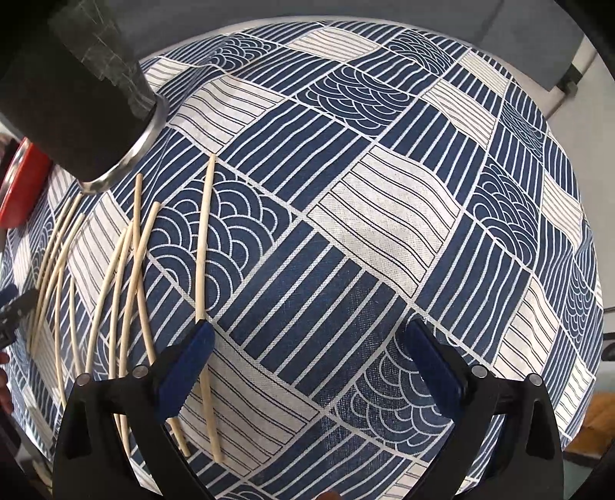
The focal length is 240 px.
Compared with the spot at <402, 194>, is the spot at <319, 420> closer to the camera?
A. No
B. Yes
B. Yes
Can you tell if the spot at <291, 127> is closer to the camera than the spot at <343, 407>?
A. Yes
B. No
B. No
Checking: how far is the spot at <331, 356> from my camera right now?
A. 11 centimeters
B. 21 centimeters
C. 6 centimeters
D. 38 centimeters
A. 11 centimeters
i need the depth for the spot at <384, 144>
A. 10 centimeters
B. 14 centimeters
B. 14 centimeters
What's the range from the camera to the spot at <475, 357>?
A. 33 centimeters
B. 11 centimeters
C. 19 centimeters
B. 11 centimeters
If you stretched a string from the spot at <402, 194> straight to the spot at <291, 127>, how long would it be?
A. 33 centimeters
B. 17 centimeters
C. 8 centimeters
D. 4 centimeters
C. 8 centimeters
